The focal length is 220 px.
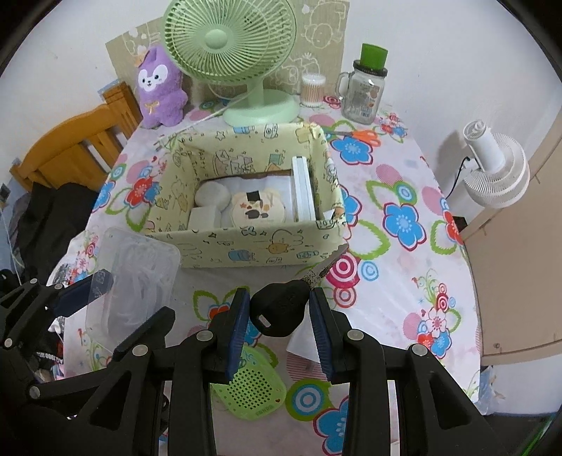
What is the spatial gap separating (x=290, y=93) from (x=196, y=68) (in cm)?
30.1

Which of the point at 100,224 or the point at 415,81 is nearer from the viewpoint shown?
the point at 100,224

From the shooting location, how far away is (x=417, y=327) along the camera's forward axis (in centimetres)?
22.8

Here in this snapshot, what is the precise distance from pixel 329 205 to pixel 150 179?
340mm

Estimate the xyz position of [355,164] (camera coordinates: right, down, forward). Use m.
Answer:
(0.135, -0.134, 0.350)

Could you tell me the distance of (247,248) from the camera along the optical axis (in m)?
0.210

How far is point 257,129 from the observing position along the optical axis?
0.820ft

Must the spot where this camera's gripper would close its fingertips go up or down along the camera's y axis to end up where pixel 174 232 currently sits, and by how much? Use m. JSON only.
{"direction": "up", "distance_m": 0.043}

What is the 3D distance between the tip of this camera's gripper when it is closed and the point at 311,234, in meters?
0.079

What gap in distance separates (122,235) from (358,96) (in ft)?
1.510

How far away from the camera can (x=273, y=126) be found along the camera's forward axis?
0.249 meters

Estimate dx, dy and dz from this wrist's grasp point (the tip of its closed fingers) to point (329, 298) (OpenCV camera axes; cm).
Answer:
(6.1, 3.5, 12.4)

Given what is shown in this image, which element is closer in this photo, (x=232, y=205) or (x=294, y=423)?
(x=294, y=423)

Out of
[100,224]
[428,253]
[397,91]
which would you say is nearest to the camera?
[428,253]

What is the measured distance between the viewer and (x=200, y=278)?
0.267 meters

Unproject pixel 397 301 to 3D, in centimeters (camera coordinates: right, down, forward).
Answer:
(15.4, 8.1, 24.6)

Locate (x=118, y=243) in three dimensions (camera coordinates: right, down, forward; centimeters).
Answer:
(-11.2, 0.2, 12.0)

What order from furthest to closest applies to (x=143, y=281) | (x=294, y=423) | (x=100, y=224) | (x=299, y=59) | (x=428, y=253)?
(x=299, y=59), (x=100, y=224), (x=428, y=253), (x=294, y=423), (x=143, y=281)

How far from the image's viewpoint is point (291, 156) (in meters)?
0.290

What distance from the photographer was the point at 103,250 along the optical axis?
0.116m

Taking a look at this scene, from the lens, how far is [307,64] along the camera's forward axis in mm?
399

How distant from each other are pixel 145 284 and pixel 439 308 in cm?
34.3

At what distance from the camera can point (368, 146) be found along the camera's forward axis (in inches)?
14.82

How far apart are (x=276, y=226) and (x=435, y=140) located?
762 mm

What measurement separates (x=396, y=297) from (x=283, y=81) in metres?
0.542

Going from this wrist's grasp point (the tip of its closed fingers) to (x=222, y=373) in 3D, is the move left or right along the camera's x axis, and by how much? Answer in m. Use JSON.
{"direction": "left", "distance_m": 0.021}

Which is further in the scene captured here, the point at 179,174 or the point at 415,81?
the point at 415,81
